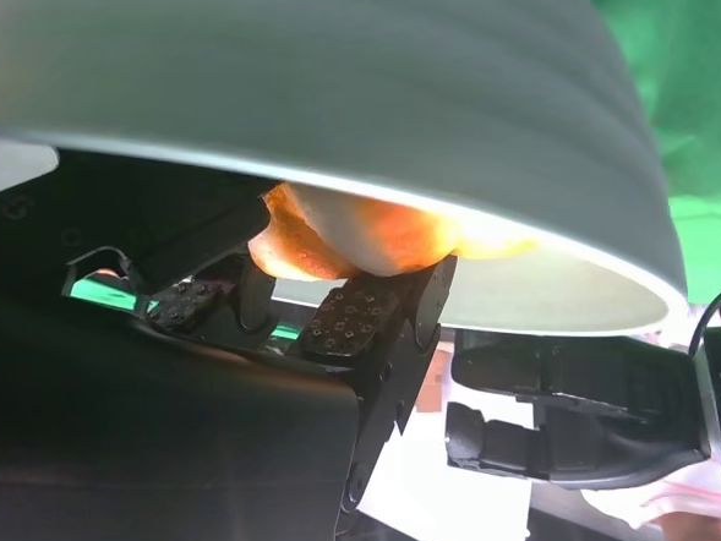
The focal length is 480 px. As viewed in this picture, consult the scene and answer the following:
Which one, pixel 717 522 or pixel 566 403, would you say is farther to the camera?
pixel 717 522

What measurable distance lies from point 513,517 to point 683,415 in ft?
7.709

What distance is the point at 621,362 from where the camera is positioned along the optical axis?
23.3cm

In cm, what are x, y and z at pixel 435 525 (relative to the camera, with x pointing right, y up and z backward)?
(38.7, -132.1, -246.6)

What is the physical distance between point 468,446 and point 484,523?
7.946ft

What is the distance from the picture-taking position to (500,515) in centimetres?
227.3

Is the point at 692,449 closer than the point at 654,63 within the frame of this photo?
No

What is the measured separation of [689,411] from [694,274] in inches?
7.63

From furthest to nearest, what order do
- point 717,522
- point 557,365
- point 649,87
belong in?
1. point 717,522
2. point 557,365
3. point 649,87

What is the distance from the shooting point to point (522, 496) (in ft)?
7.346

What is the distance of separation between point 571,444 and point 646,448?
0.112 feet

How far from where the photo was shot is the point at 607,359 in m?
0.231

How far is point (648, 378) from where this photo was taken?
0.234m

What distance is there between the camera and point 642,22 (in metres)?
0.147

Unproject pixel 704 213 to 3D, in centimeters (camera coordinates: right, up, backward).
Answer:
(20.7, 3.4, -28.2)

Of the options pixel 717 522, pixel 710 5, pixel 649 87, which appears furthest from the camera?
pixel 717 522

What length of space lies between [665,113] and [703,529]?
2.590 feet

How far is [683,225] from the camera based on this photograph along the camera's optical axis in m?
0.308

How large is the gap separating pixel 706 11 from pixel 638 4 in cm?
2.2

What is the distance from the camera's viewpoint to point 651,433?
0.230m

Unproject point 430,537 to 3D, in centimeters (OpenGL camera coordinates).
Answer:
(36.1, -138.3, -246.5)

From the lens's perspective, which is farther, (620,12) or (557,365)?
(557,365)

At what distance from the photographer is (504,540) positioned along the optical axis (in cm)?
223.1
